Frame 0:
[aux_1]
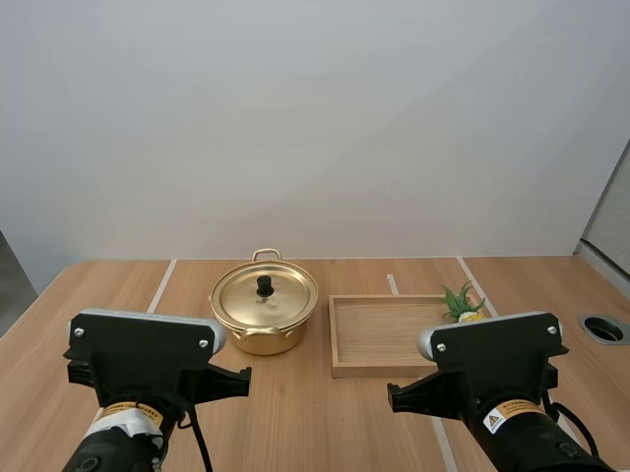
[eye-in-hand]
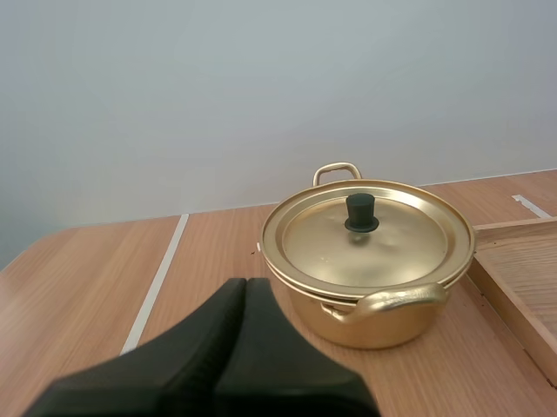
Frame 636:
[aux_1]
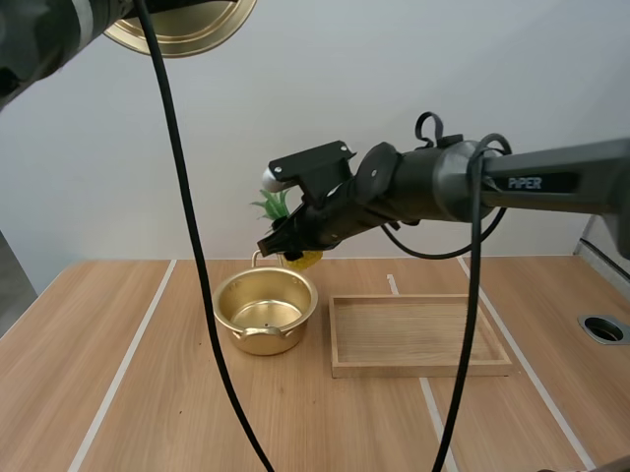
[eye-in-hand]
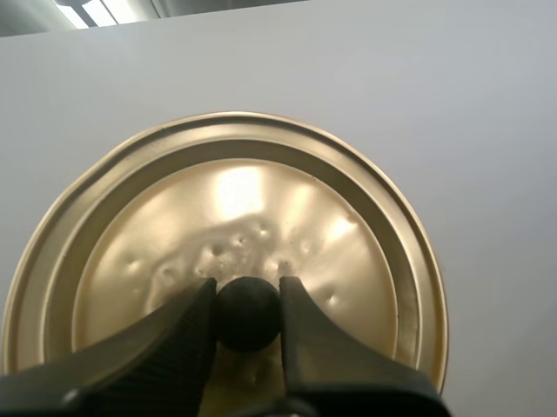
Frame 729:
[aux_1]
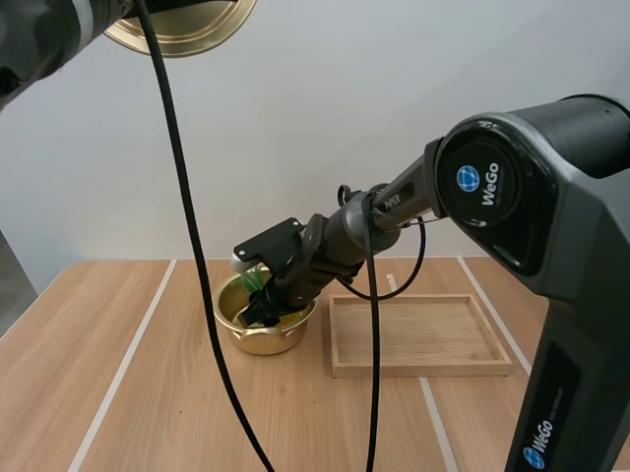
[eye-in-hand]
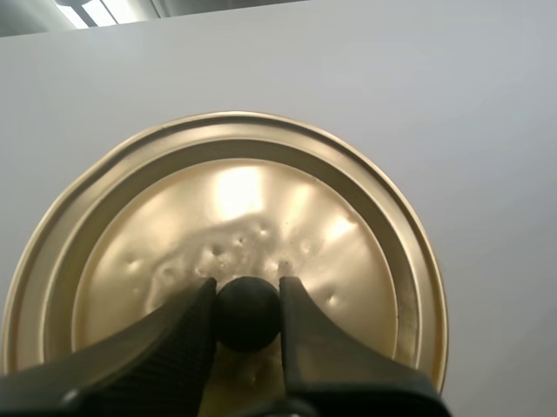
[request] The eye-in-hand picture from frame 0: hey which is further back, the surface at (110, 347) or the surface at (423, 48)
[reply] the surface at (423, 48)
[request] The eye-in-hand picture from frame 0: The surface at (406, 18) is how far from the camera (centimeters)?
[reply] 37.9 cm
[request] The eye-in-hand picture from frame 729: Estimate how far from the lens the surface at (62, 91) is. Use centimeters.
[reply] 39.5 cm
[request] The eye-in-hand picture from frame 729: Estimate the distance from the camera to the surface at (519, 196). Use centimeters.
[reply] 42.3 cm
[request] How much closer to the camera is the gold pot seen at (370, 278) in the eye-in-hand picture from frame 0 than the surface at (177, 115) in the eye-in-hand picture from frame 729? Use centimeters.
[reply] 16.6 cm
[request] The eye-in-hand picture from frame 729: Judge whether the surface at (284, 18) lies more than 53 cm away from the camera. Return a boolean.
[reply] false
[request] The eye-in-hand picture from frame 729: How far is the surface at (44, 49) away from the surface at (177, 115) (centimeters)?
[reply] 17.7 cm
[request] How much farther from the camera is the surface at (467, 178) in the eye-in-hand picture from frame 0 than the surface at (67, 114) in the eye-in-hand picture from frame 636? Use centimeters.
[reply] 9.7 cm
